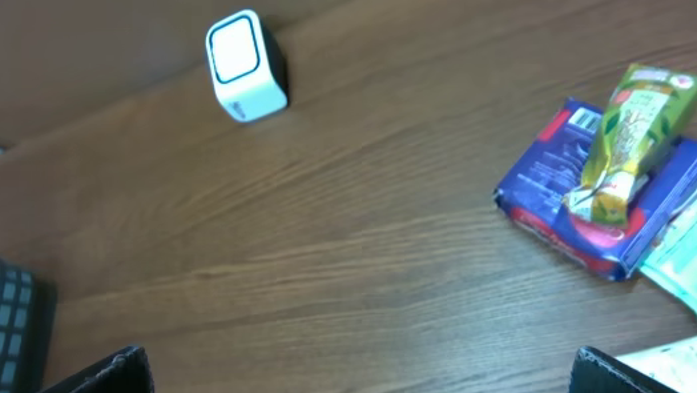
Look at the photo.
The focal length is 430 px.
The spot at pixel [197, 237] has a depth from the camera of 59.6 cm.
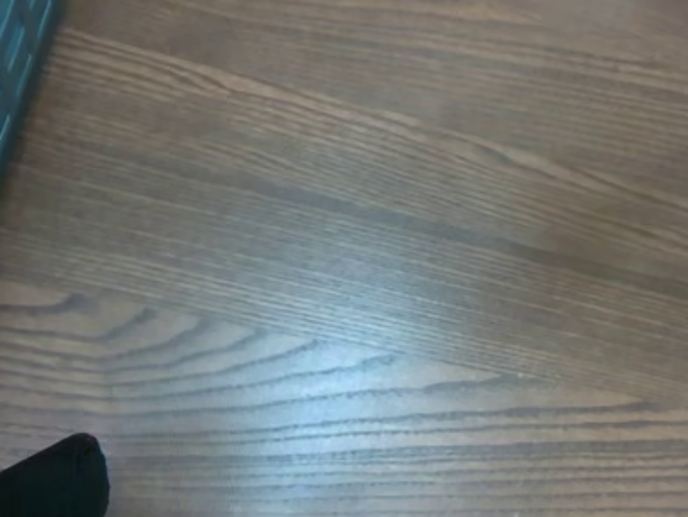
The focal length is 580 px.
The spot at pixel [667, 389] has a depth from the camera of 37.5 cm.
